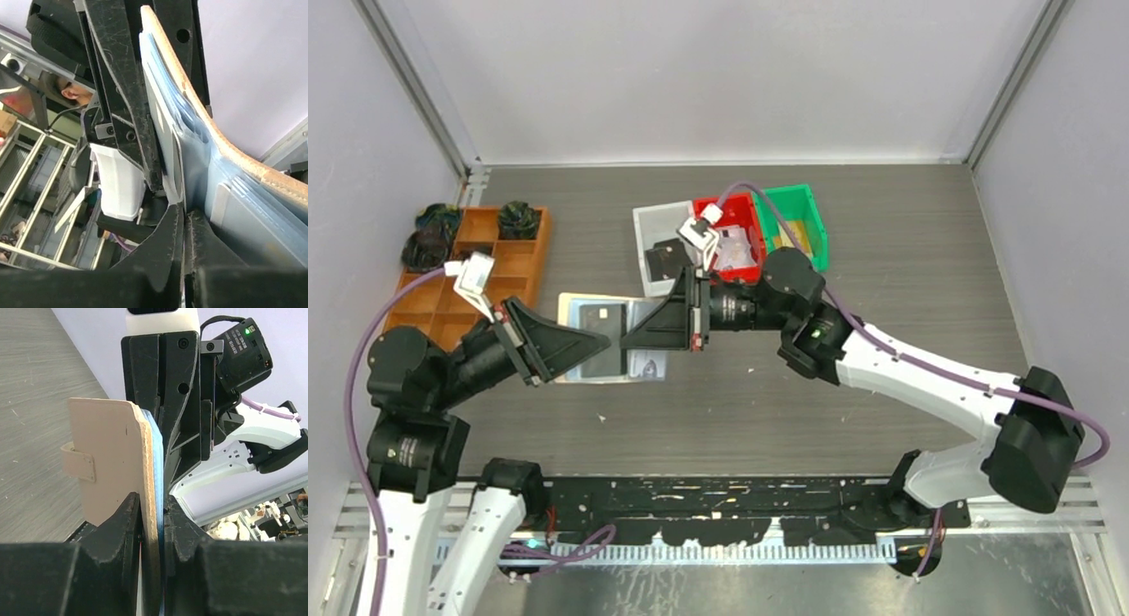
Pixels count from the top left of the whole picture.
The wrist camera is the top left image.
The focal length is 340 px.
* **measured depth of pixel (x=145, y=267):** 8.0 centimetres
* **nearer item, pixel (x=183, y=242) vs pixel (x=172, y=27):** pixel (x=183, y=242)
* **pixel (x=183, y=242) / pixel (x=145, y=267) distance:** 2.4 centimetres
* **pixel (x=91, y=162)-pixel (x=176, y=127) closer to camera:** pixel (x=176, y=127)
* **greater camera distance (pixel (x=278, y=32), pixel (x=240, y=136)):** pixel (x=240, y=136)
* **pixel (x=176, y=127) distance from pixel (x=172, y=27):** 8.7 centimetres
